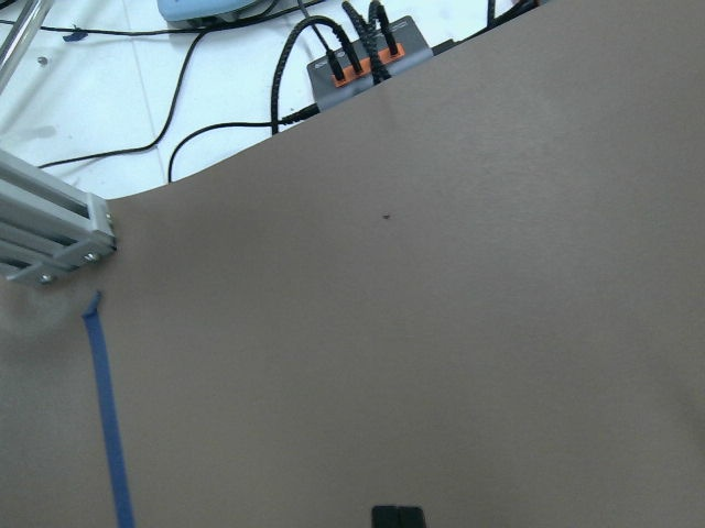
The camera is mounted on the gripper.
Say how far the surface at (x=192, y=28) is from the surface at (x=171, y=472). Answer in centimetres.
40.4

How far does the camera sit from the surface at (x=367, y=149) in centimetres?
29.2

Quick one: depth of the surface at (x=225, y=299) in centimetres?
29.0

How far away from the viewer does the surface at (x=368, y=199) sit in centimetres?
28.3

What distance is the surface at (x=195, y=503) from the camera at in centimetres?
26.3

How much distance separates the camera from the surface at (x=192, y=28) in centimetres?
48.7

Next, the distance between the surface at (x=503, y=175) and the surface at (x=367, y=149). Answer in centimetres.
7.8

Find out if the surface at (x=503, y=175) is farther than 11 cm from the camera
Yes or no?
Yes

